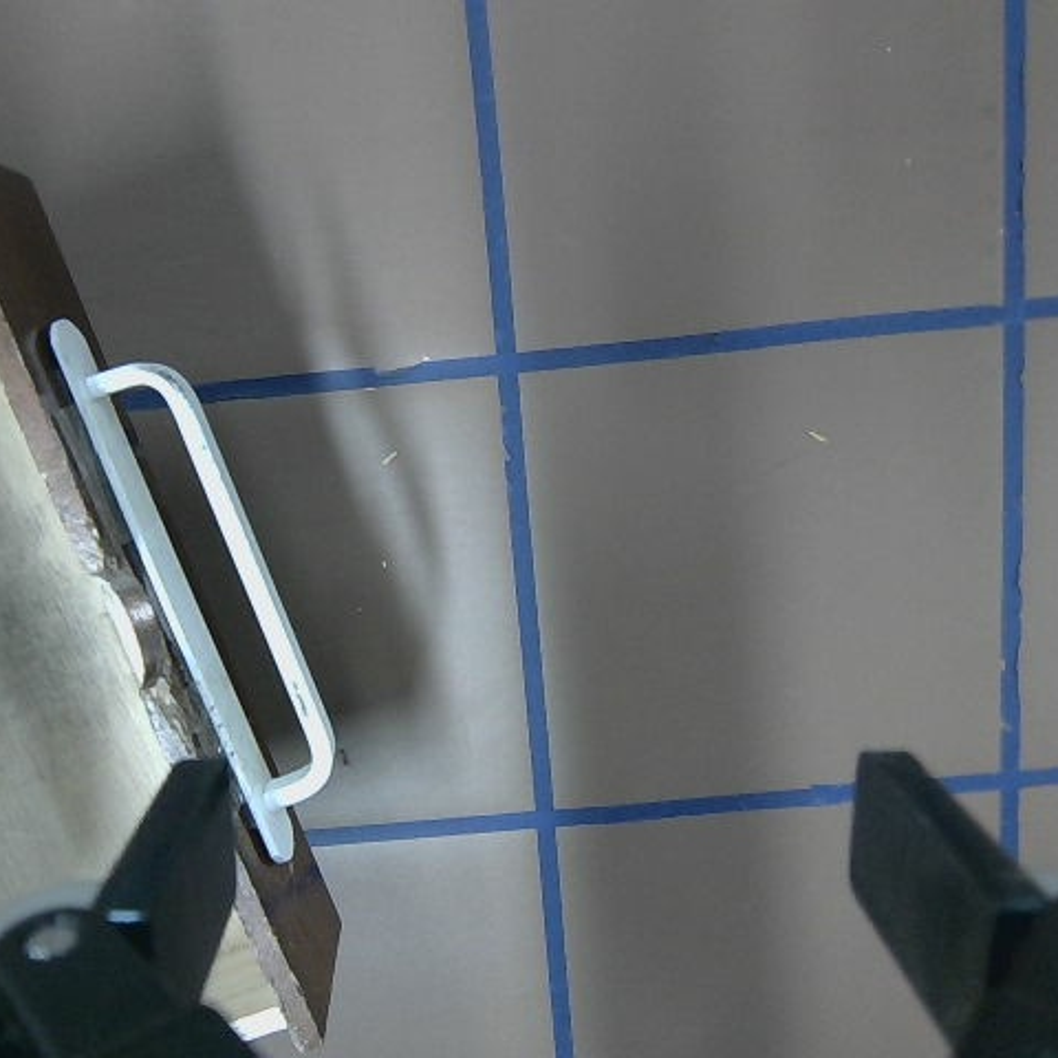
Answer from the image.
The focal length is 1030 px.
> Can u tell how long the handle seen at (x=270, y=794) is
Roughly 162 millimeters.
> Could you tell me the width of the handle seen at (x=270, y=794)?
Close to 37 millimeters.
